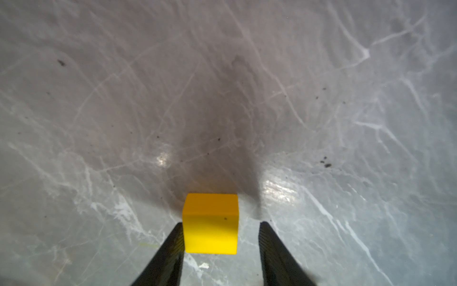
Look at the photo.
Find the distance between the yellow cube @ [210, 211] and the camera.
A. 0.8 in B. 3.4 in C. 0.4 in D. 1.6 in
B
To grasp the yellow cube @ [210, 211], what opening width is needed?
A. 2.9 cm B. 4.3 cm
A
